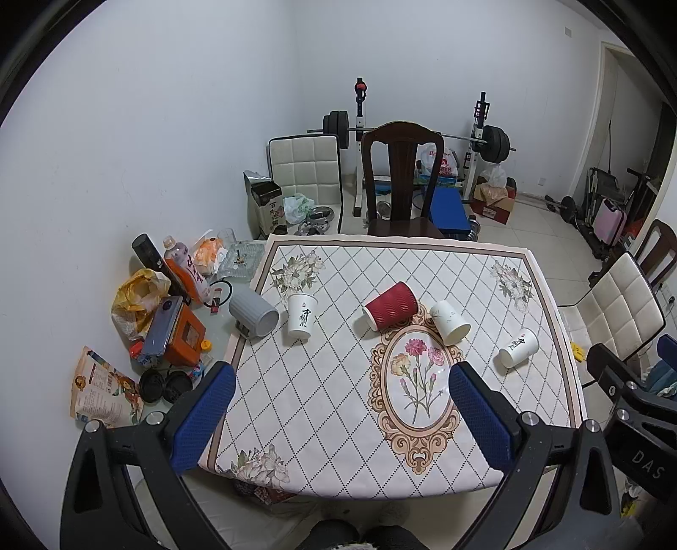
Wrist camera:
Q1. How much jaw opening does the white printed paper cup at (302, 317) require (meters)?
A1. 0.062

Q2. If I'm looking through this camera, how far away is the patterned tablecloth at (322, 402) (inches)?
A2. 19.8

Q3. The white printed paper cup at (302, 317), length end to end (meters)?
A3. 0.106

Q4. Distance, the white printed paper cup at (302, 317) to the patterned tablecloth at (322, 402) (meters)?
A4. 0.192

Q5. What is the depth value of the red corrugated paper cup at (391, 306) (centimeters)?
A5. 56.4

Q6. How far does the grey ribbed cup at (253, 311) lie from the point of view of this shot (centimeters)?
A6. 56.5

